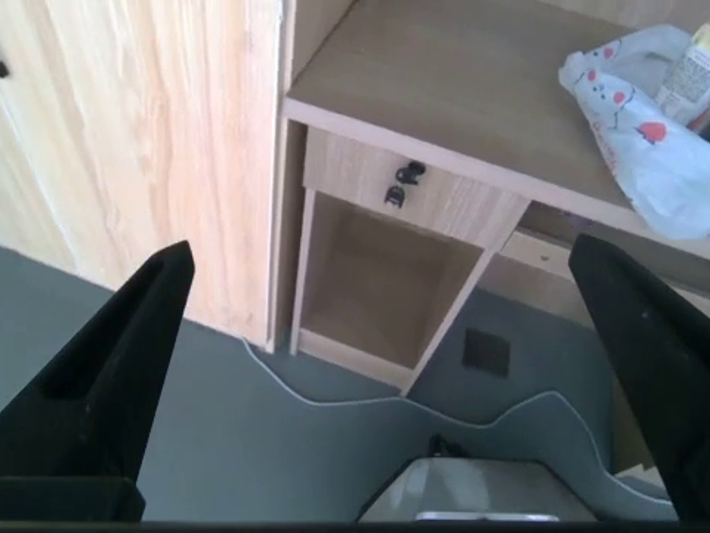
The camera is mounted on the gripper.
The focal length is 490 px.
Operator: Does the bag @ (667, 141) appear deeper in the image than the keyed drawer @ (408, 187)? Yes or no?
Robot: No.
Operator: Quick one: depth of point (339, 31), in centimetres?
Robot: 66
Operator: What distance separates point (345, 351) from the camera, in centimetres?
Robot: 102
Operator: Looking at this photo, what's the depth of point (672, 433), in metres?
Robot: 0.09
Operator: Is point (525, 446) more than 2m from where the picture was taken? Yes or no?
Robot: No.
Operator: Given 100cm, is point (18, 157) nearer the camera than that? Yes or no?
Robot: Yes.
